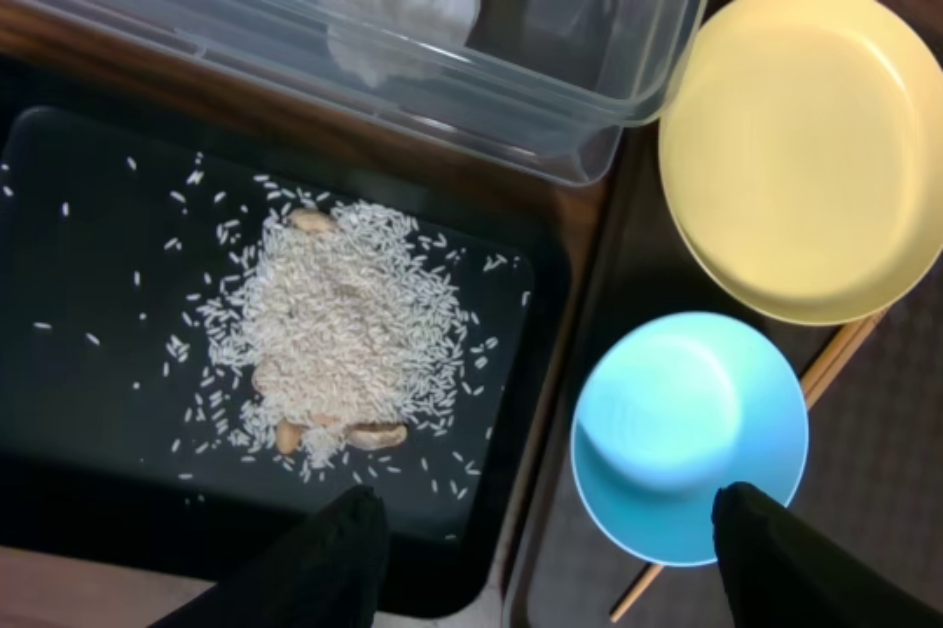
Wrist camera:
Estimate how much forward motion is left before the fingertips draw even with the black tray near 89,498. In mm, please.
125
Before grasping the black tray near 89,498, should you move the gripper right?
No.
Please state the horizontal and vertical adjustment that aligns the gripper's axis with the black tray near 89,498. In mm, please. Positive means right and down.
(-212, 119)
